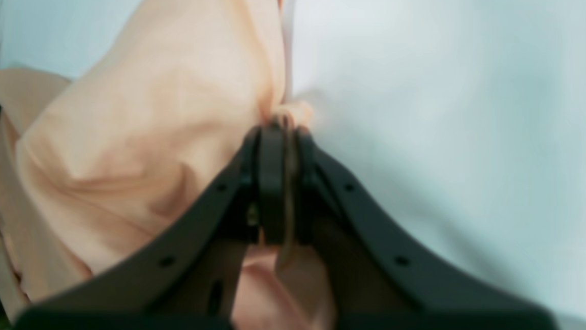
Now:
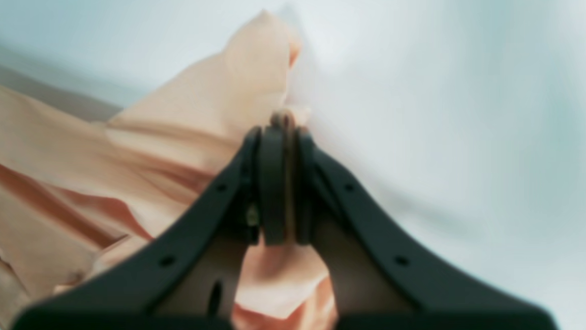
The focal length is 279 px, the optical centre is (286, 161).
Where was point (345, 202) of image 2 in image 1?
on the gripper
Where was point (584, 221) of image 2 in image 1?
out of view
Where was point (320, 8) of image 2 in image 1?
out of view
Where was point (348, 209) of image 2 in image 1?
on the gripper
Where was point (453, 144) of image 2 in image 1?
out of view
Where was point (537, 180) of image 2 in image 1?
out of view
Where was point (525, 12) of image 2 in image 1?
out of view
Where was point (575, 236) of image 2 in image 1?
out of view
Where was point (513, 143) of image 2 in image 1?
out of view
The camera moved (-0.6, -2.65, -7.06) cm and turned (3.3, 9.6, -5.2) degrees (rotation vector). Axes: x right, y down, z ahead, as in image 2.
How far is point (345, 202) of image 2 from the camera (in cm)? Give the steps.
Same point in image 1: it moves with the camera, so can't triangulate
Depth by eye: about 7.7 cm
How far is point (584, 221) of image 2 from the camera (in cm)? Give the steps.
Same point in image 1: out of view, so can't triangulate
Depth by eye: about 12.9 cm
